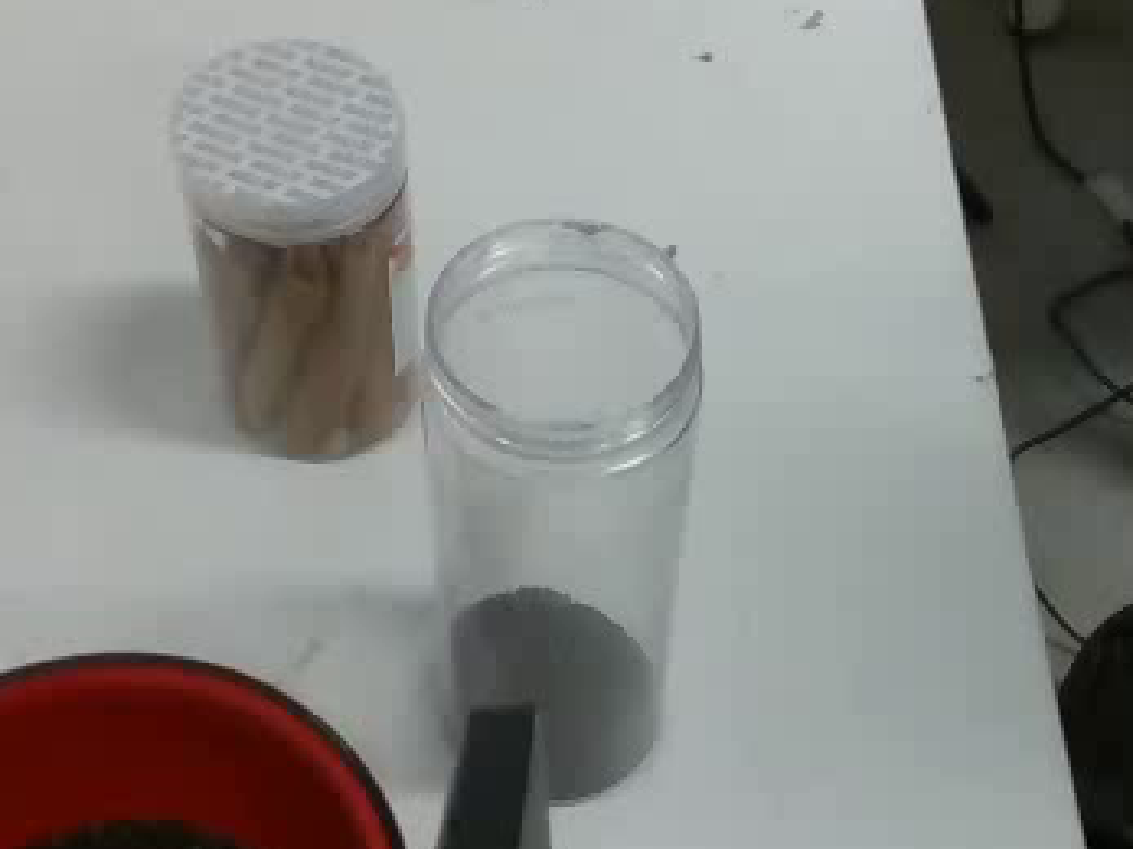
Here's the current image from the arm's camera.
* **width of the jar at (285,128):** 60mm
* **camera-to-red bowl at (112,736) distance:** 521mm
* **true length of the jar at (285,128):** 132mm
